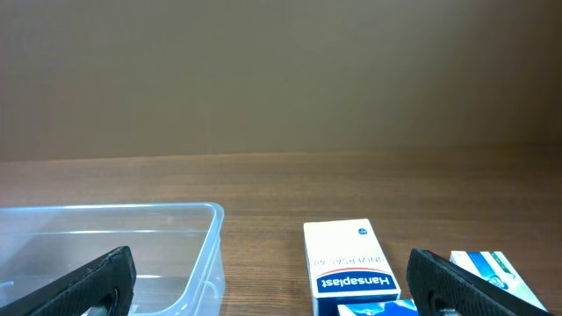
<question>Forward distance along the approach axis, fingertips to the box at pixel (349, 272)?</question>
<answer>approximately 0.136m</answer>
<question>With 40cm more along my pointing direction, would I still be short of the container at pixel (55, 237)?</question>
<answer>no</answer>
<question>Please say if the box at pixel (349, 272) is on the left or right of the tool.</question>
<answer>right</answer>
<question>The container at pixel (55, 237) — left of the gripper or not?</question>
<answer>yes</answer>
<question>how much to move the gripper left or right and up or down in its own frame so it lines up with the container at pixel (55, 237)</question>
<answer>left: 0.253m and down: 0.144m</answer>
